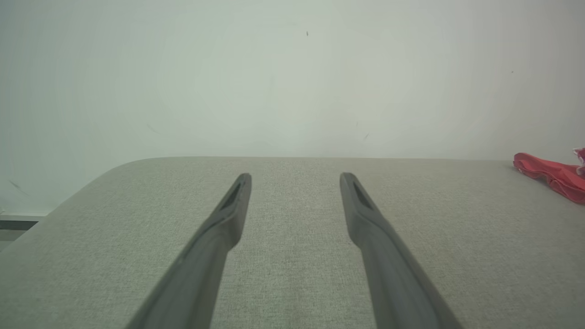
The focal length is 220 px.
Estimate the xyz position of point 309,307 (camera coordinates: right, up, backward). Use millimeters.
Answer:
(15, -120, -196)

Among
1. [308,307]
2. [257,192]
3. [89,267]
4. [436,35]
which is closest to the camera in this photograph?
[308,307]

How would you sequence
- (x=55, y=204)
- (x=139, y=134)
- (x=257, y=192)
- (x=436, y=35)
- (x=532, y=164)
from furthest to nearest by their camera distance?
(x=55, y=204) → (x=139, y=134) → (x=436, y=35) → (x=532, y=164) → (x=257, y=192)

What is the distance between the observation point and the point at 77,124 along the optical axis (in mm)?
564

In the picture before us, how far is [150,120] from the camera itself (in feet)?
1.883

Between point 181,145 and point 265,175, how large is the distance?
1.151 ft

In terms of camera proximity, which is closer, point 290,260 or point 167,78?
point 290,260

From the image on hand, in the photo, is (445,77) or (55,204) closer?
(445,77)

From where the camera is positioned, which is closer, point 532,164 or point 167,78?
point 532,164

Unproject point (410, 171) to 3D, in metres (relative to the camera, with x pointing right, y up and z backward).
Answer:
(0.227, 0.005, -0.422)

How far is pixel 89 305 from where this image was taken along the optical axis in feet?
0.617

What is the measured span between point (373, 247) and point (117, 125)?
2.355ft

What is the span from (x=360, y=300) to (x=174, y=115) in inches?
23.22

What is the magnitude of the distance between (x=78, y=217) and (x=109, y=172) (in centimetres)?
15.3

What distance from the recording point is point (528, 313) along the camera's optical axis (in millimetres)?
192

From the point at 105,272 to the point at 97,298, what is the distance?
0.030 m

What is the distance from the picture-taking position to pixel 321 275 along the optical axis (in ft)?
0.725

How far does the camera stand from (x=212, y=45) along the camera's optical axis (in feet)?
1.672

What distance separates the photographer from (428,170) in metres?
0.430

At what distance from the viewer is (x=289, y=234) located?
264 millimetres

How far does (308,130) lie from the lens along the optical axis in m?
0.616

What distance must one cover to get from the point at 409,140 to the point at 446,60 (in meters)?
0.223

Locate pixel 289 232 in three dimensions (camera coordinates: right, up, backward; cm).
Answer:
(-0.4, -7.1, -26.7)
